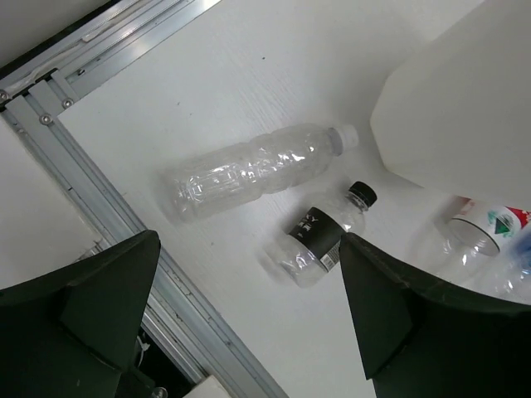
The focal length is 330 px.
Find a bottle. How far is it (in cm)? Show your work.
Position in the image: (229, 177)
Edges: (171, 197), (356, 132)
Size in the image = sqrt((356 - 171)**2 + (197 - 132)**2) = 196 px
Real size ~ 20.9 cm
Depth = focal length * real size / size in the image = 330 * 20.9 / 196 = 35.2 cm
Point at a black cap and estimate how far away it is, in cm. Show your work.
Position in the image: (360, 188)
Edges: (353, 184), (374, 201)
Size in the image = sqrt((374 - 353)**2 + (201 - 184)**2) = 27 px
Real size ~ 3.0 cm
Depth = focal length * real size / size in the image = 330 * 3.0 / 27 = 36.7 cm
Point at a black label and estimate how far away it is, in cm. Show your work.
Position in the image: (316, 231)
Edges: (302, 219), (334, 246)
Size in the image = sqrt((334 - 302)**2 + (246 - 219)**2) = 42 px
Real size ~ 4.6 cm
Depth = focal length * real size / size in the image = 330 * 4.6 / 42 = 36.1 cm
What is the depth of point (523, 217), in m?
0.378
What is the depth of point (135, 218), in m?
0.370
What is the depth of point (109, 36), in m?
0.358
